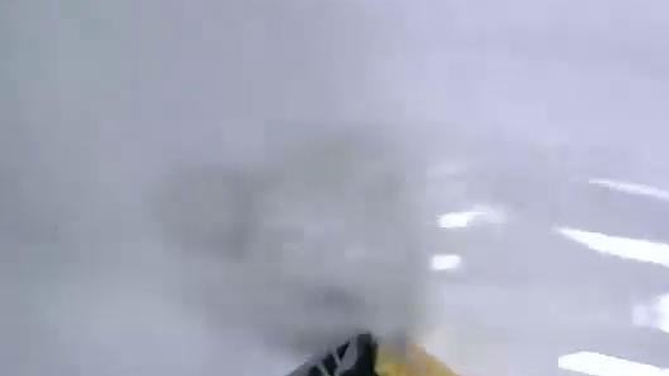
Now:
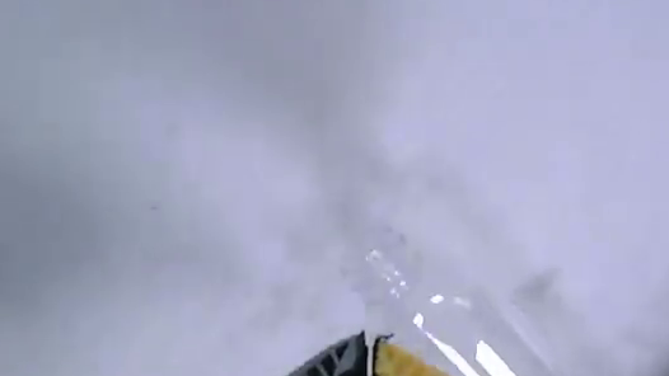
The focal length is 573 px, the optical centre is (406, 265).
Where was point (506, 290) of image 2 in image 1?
[538, 174]
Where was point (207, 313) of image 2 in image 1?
[137, 345]
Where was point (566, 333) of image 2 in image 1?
[659, 208]
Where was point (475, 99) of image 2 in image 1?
out of view
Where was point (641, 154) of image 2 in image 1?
out of view
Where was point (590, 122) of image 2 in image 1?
out of view
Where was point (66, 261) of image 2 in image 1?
out of view
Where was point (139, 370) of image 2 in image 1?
out of view
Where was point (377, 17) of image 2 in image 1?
out of view
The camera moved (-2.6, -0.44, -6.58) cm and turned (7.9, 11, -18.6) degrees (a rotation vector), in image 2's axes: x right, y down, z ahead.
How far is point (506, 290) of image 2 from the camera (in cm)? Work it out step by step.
Same point in image 1: (538, 174)
Lens distortion: small
Corrected for the turn = (538, 174) rotated by (-7.9, -11, 18.6) degrees = (435, 282)
Shift in x = 435 − 506 = -71 px
Pixels from centre = 435 − 406 = 29 px
Depth = (focal length × move right − pixels from centre × move ahead) / shift = (573 × (-2.6) − 29 × (-6.58)) / (-71) = (-1489.8 − (-190.82)) / (-71) = -1298.98 / (-71) = 18.3 cm
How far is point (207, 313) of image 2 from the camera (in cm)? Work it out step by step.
Same point in image 1: (137, 345)
Lens distortion: small
Corrected for the turn = (137, 345) rotated by (-7.9, -11, 18.6) degrees = (-46, 318)
Shift in x = -46 − 207 = -253 px
Pixels from centre = -46 − 406 = -452 px
Depth = (focal length × move right − pixels from centre × move ahead) / shift = (573 × (-2.6) − (-452) × (-6.58)) / (-253) = (-1489.8 − 2974.16) / (-253) = -4463.96 / (-253) = 17.6 cm
